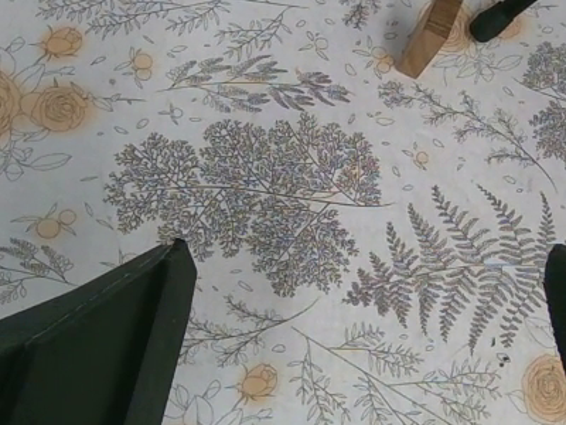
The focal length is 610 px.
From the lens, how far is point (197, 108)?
0.363 metres

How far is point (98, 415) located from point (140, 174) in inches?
10.15

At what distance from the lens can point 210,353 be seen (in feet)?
1.125

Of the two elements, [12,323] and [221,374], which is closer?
[12,323]

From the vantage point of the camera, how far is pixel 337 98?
14.55 inches

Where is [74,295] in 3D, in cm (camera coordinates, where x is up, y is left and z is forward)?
(-1.4, 3.6, 11.4)

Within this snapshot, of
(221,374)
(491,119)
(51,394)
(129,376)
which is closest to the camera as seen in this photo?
(51,394)

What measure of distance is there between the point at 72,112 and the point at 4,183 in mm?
51

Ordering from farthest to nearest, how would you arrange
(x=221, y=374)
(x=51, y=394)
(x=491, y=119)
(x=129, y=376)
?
(x=491, y=119) > (x=221, y=374) > (x=129, y=376) > (x=51, y=394)

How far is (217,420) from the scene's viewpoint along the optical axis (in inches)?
13.31

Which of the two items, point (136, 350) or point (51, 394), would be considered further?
point (136, 350)

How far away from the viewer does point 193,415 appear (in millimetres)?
338

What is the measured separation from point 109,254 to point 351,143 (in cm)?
14.9

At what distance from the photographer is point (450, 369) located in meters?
0.350

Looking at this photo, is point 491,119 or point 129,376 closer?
point 129,376

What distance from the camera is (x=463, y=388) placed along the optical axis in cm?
34.8

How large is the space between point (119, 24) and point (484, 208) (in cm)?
24.5

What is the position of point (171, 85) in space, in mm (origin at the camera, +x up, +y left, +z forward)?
(74, 63, 363)

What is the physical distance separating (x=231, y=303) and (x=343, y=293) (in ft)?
0.206

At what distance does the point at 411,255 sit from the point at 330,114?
0.098m

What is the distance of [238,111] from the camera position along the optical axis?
0.364 meters

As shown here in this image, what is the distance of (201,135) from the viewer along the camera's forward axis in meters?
0.360

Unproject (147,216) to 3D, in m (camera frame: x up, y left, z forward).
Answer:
(-0.001, 0.073, 0.351)
